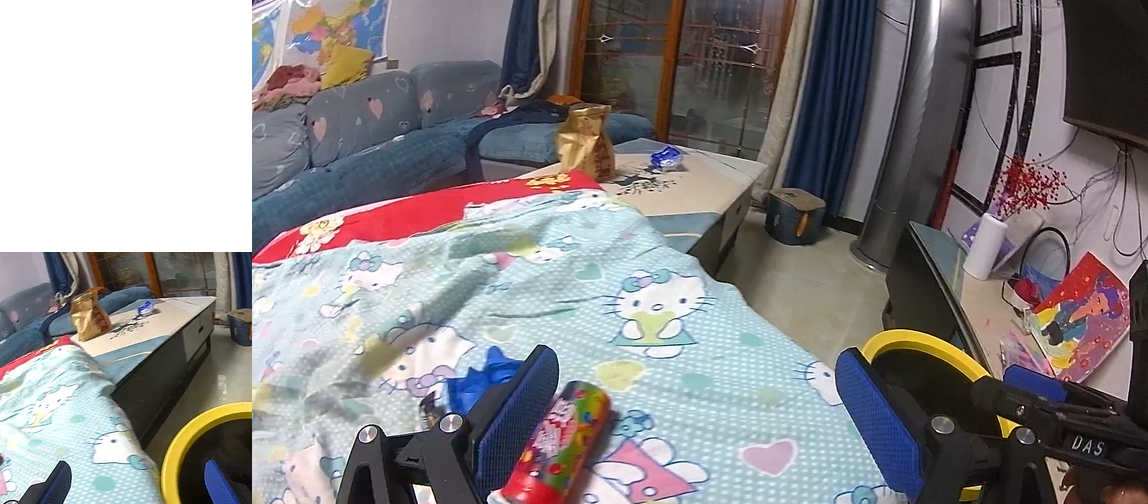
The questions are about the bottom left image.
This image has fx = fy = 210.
From where this photo was taken, how far away is the spot at [111, 354]? -> 0.87 m
Is the spot at [218, 323] at a shallower depth than the spot at [139, 252]? (Y/N) -> Y
Let me check the distance from the spot at [83, 439] to the spot at [124, 396]. -> 0.44 m
So how far is the spot at [59, 294] from the spot at [69, 255]? -> 0.55 m
How distant is the spot at [218, 323] from the spot at [139, 252]? -> 1.26 m
Farther one, the spot at [83, 439] or the spot at [59, 294]? -> The spot at [59, 294]
Is the spot at [124, 396] further back in the scene than the spot at [69, 255]? (Y/N) -> N
